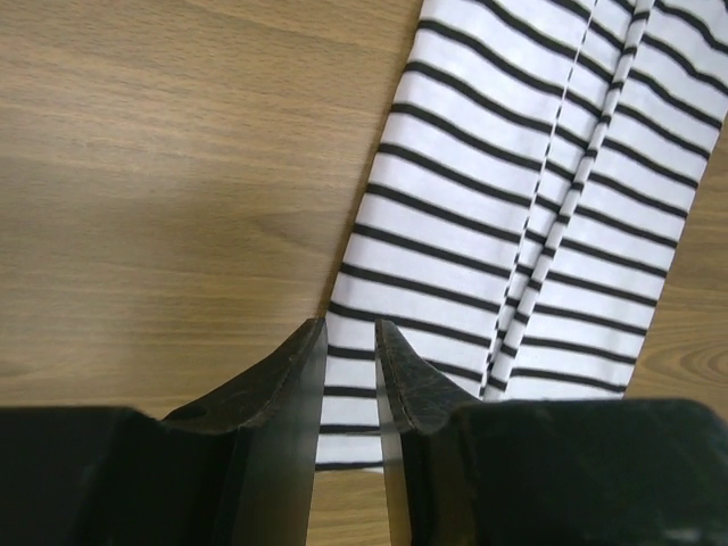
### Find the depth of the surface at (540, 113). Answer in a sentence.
The picture puts the surface at (540, 113) at a depth of 22.1 centimeters.

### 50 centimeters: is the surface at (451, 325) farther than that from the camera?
No.

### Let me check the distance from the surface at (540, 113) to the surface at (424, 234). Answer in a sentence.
Taking depth into account, the surface at (540, 113) and the surface at (424, 234) are 8.6 centimeters apart.

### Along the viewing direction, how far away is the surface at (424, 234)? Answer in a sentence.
The surface at (424, 234) has a depth from the camera of 21.4 centimeters.

